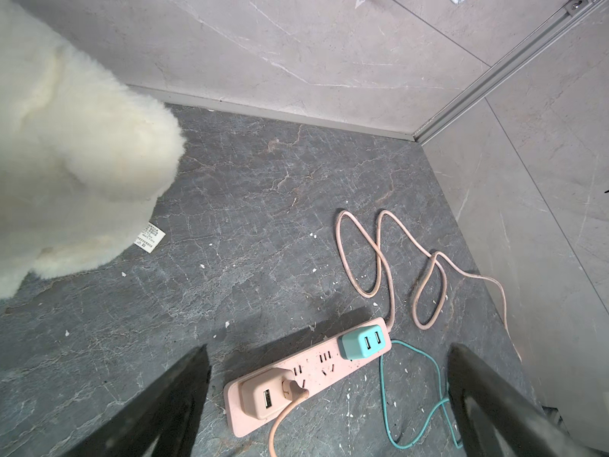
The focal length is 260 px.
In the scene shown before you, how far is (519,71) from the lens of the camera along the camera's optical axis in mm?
540

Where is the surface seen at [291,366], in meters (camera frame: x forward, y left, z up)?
(0.291, 0.013, -0.142)

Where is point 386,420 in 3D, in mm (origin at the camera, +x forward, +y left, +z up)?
(350, -113, -245)

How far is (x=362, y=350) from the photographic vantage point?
0.954 ft

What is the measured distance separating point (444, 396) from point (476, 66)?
646mm

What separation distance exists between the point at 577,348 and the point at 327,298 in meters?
0.62

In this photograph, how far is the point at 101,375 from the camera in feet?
0.80

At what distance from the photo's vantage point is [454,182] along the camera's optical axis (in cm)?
69.8

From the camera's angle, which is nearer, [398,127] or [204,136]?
[204,136]

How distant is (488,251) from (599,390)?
0.34 metres

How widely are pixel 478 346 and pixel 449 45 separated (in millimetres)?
570

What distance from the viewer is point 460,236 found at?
0.63 m

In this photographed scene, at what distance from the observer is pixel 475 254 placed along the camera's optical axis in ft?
2.22

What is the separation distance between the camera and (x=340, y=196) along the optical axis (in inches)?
18.37

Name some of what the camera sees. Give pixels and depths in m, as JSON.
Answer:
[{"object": "white plush toy", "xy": [42, 157], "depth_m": 0.127}, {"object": "pink power strip", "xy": [307, 376], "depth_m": 0.295}]

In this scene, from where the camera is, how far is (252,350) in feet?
1.00

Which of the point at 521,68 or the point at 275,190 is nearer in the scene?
the point at 275,190

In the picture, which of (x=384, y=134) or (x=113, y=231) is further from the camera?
(x=384, y=134)
